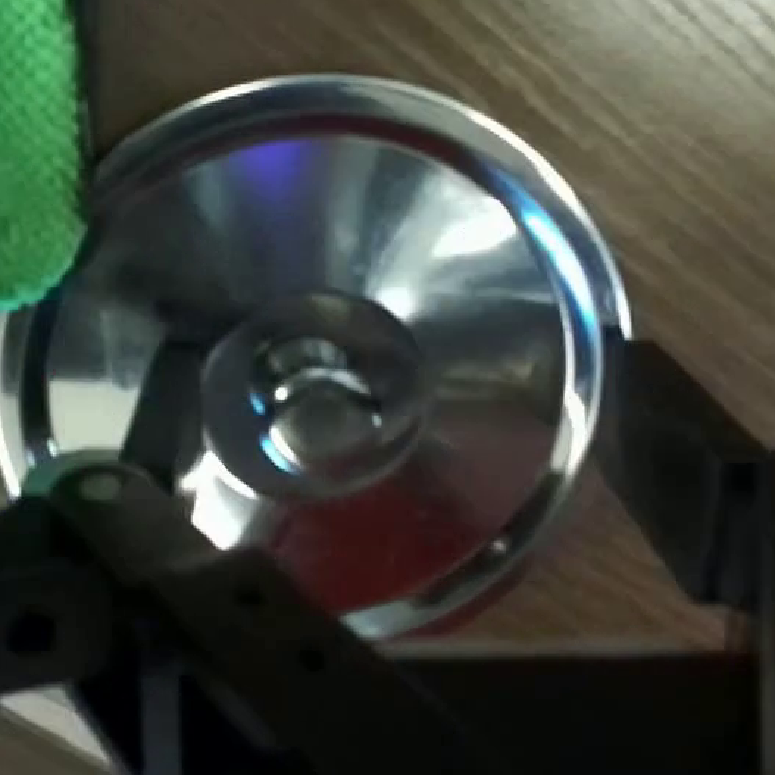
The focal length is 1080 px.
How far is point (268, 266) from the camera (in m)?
0.160
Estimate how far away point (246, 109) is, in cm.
15.7
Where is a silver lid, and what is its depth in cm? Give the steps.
Location: (343, 247)
Opposite edges: (90, 235), (592, 444)
Size in the image = √((592 − 90)² + (444 − 235)²) = 544 px
True size ≈ 8.6 cm
Distance from the camera = focal length × true size / size in the image = 1080 × 8.6 / 544 = 17.1 cm
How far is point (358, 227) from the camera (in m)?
0.159
